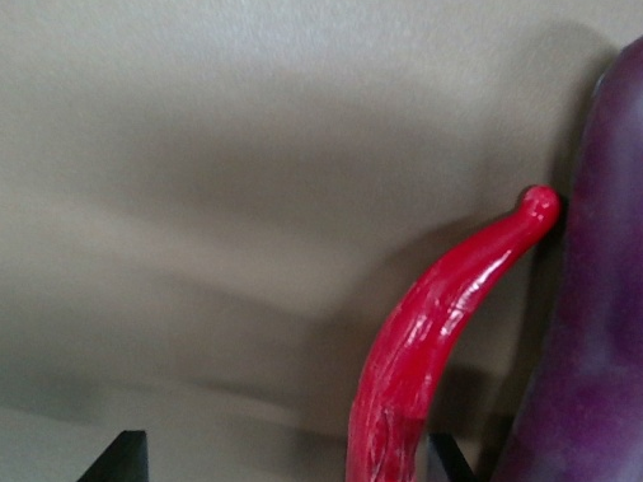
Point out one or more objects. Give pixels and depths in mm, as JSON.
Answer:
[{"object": "chili", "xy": [425, 368], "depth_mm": 145}, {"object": "purple eggplant", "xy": [632, 303], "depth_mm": 124}]

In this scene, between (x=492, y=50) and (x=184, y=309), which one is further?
(x=184, y=309)

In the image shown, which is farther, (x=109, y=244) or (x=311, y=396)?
(x=311, y=396)

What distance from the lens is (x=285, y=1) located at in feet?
0.41

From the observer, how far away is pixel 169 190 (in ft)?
0.46

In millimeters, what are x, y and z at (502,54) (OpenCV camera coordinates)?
(48, -50, 132)

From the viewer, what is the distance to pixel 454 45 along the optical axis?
0.13 meters

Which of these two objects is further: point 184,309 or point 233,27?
point 184,309

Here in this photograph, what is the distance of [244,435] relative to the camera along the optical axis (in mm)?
171

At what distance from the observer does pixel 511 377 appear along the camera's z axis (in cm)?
16.8

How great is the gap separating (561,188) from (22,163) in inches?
6.07

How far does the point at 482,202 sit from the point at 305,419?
94mm

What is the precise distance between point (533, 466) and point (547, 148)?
0.319ft

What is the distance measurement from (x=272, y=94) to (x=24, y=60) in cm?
6.4

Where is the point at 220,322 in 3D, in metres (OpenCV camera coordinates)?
(-0.032, 0.026, 0.155)

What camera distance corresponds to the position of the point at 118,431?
0.17 meters

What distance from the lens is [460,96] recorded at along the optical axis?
13.5 centimetres

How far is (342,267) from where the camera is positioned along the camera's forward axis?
0.15 metres
